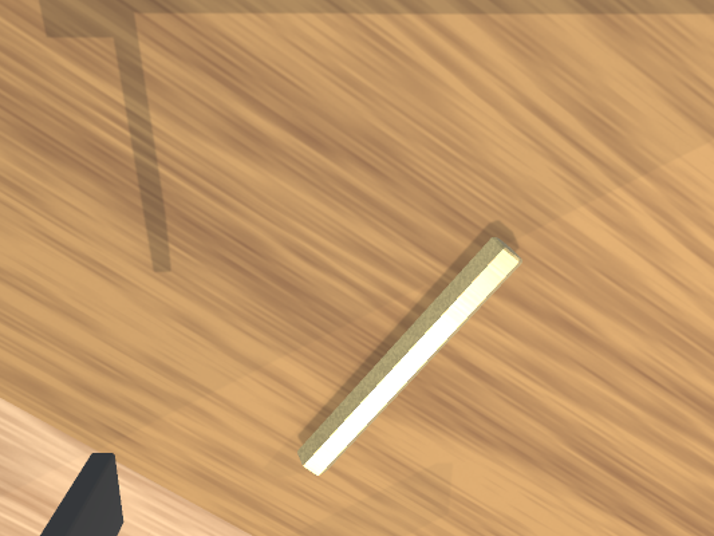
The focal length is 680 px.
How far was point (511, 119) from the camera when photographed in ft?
0.426

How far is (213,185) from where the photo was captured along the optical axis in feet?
0.439

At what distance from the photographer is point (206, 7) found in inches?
4.85

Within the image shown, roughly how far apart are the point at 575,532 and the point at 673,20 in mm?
113

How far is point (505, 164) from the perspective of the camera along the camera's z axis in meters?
0.132

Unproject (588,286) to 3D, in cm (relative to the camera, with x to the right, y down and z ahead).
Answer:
(4.8, 0.4, 14.0)

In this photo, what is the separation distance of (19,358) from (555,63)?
126 millimetres

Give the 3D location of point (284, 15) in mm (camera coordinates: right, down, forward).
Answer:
(-13, -46, 124)

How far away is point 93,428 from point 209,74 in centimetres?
8.3

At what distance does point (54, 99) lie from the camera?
12.8 centimetres

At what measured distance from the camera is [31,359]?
146mm

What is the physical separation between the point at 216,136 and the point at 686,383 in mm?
112

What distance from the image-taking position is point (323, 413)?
0.150 m

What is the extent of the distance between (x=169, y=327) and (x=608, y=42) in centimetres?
10.3

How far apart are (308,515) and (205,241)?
7.0 centimetres

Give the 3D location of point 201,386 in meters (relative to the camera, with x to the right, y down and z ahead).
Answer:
(-0.034, 0.026, 0.148)

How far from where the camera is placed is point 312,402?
149mm

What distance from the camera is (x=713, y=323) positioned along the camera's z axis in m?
0.143
